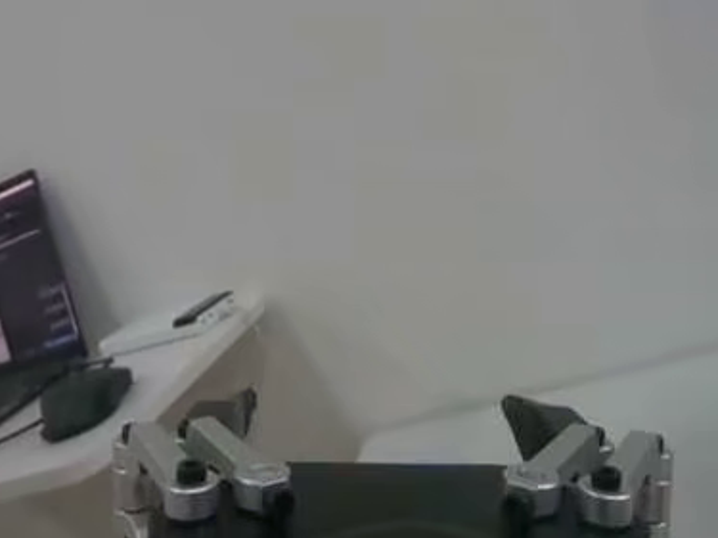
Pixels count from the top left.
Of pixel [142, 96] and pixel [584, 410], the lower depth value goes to pixel [584, 410].
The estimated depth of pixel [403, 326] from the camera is 74.5 cm.
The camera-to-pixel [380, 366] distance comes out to 76.5 cm.
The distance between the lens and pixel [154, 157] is 77.0 cm.
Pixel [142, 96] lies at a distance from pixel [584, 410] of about 61.4 cm.
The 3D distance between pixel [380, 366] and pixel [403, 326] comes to 6.0 cm.
